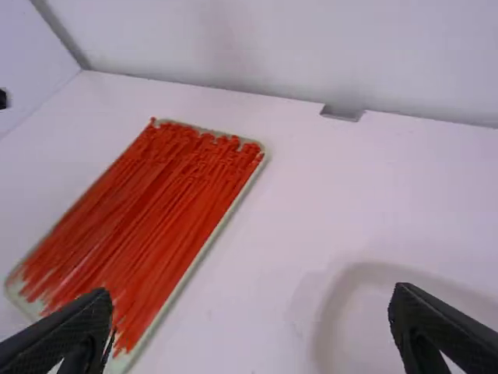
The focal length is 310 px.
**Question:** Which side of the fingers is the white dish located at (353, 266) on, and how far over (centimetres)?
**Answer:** 11.4 centimetres right

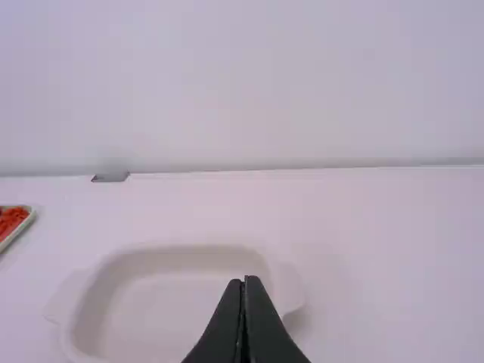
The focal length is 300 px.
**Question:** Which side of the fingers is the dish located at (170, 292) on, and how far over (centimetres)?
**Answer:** 8.2 centimetres left

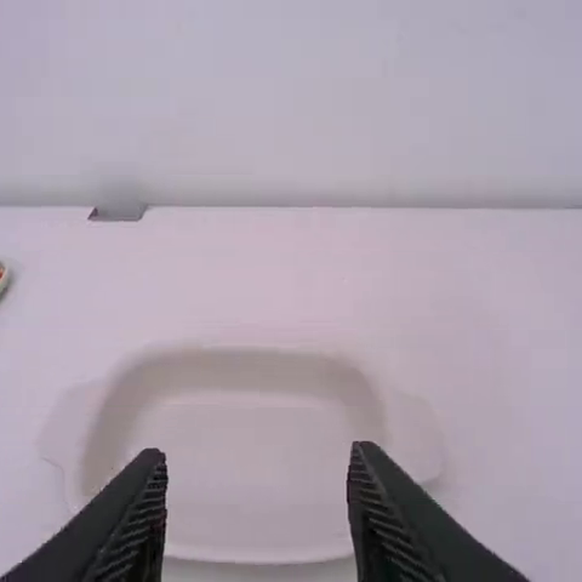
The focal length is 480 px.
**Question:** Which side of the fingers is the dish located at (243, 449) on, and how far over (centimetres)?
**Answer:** 1.0 centimetres left

